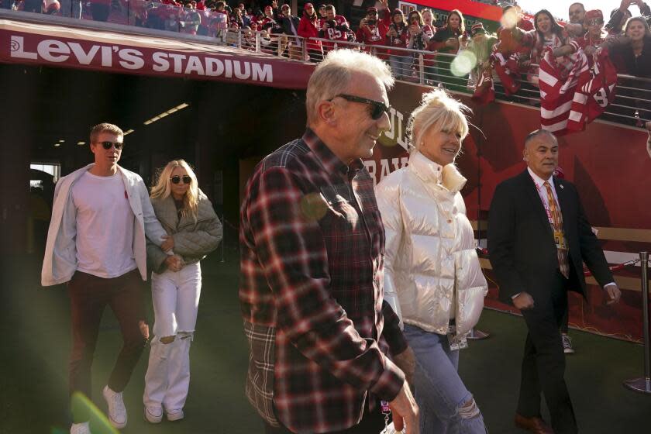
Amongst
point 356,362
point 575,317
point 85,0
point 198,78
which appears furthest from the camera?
point 85,0

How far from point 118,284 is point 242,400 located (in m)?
1.62

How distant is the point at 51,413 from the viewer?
4.64 metres

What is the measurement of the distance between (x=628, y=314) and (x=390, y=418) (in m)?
6.07

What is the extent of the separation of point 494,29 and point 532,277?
32801mm

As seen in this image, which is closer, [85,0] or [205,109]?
[85,0]

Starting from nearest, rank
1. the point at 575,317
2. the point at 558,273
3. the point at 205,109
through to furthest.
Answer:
1. the point at 558,273
2. the point at 575,317
3. the point at 205,109

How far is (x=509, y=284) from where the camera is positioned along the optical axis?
146 inches

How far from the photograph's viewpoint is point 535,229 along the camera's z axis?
3.91m

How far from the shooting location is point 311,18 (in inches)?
532

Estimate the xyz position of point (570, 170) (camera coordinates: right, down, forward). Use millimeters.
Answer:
(3376, -647, 7930)

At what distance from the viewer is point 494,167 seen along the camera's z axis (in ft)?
29.6

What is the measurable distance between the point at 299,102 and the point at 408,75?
3.55 m

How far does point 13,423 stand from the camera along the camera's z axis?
442 centimetres

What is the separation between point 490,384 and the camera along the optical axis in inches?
216

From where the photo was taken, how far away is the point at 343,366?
149cm

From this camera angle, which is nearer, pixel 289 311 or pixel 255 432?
pixel 289 311

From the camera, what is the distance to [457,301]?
110 inches

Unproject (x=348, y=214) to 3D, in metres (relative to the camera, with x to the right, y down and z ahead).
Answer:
(0.07, -0.01, 1.67)

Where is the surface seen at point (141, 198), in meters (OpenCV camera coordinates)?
(-1.41, -0.14, 4.40)

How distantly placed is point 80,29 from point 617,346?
12.6 meters

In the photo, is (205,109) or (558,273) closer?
(558,273)

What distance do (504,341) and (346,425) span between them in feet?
19.5
